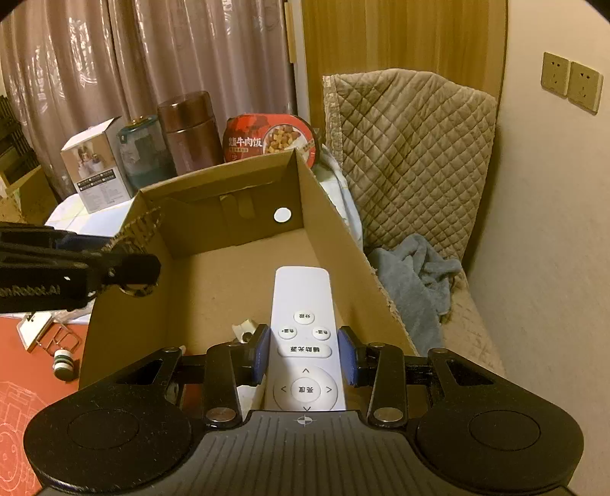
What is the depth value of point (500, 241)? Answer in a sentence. It's roughly 659 mm from the lens.
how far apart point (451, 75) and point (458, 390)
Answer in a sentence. The distance is about 706 mm.
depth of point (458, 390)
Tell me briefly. Around 61 mm.
